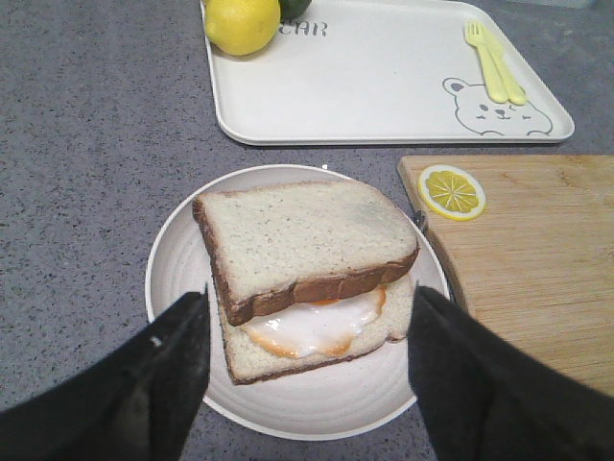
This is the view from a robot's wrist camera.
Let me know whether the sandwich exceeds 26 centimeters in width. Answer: No
